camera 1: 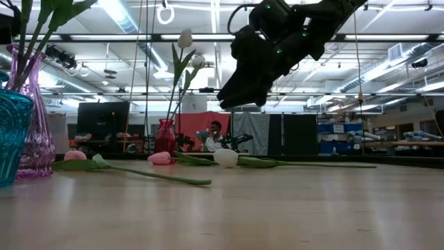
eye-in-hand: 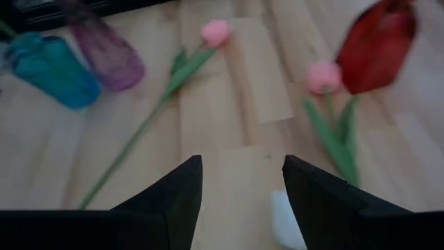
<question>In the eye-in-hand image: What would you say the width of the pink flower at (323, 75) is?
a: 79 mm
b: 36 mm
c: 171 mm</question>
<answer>b</answer>
